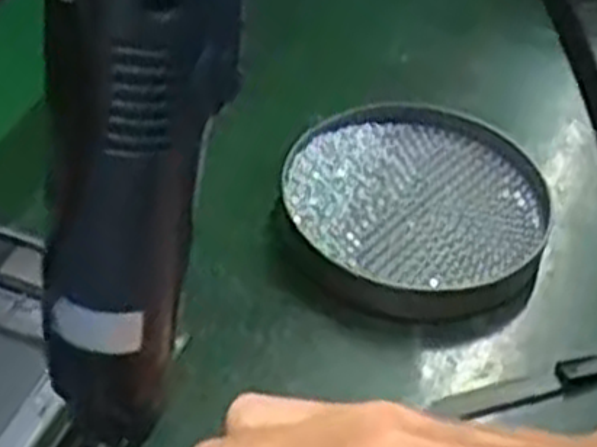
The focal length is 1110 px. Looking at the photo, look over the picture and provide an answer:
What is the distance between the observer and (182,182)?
248mm

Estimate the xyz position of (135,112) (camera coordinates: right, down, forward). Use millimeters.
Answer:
(-31, -21, 213)

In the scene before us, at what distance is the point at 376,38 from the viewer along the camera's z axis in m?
0.680

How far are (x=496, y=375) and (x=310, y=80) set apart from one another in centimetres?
33.9

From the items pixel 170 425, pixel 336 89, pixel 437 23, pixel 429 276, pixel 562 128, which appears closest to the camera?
pixel 170 425

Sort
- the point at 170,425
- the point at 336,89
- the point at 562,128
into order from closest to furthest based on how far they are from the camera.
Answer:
the point at 170,425 < the point at 562,128 < the point at 336,89

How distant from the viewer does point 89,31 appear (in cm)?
20.7

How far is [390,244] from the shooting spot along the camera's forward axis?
1.518 ft

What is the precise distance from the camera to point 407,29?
665 mm

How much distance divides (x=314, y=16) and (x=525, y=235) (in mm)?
269

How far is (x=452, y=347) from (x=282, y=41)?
12.95 inches

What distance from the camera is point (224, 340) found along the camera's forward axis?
43.5cm

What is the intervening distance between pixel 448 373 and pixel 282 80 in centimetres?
34.0

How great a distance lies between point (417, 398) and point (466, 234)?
0.083 metres

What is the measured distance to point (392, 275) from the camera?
0.453m

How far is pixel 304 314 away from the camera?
439mm

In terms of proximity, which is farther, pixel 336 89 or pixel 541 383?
pixel 336 89

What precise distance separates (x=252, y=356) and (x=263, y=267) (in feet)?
0.135

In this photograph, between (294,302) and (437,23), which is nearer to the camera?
(294,302)

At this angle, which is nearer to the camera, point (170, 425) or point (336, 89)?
point (170, 425)

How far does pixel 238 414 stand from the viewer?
1.014ft

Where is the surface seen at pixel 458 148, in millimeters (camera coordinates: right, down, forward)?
(73, -34, 503)

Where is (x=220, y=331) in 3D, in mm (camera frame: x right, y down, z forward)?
(-31, 42, 438)
